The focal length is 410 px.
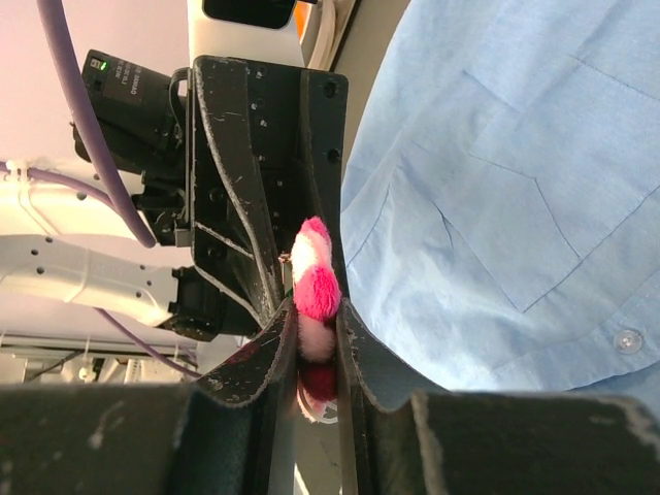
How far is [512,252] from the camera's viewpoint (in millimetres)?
255

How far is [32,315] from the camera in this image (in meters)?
0.74

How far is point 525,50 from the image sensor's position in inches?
10.84

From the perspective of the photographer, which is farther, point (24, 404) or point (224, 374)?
point (224, 374)

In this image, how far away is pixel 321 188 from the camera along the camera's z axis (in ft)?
0.61

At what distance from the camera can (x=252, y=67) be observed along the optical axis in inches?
7.42

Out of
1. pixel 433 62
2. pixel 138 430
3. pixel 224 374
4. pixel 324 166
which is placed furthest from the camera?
pixel 433 62

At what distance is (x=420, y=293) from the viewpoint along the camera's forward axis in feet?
1.04

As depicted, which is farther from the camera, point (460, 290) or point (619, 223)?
point (460, 290)

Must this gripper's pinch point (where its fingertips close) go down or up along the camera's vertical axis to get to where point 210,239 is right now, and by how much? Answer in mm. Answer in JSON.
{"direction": "up", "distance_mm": 26}

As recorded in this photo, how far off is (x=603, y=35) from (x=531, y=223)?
11.4 cm

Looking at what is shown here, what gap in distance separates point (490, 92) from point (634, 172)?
12.3 centimetres

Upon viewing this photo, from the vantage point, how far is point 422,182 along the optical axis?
0.33 m

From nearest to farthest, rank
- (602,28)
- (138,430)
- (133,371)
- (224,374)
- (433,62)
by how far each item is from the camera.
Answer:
(138,430), (224,374), (602,28), (433,62), (133,371)

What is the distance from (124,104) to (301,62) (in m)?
0.12

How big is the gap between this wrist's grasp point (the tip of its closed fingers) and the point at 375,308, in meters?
0.22

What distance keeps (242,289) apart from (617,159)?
8.11 inches

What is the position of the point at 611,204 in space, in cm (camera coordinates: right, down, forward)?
(14.8, -2.4, 21.1)

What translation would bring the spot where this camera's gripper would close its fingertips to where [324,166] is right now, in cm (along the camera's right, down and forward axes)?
(0.1, -6.0, 4.2)

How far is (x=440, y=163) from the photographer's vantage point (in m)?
0.32

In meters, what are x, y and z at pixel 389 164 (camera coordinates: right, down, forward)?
(0.053, -0.077, 0.360)

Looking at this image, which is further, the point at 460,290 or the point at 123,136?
the point at 460,290

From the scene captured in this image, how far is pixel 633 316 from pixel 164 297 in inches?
18.23

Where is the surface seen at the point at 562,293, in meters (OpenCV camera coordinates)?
(0.130, 0.024, 0.225)

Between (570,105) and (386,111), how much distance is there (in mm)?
179

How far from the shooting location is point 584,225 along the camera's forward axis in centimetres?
22.1

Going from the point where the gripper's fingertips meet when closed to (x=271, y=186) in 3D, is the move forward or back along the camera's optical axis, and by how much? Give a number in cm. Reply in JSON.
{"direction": "forward", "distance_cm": 6.1}
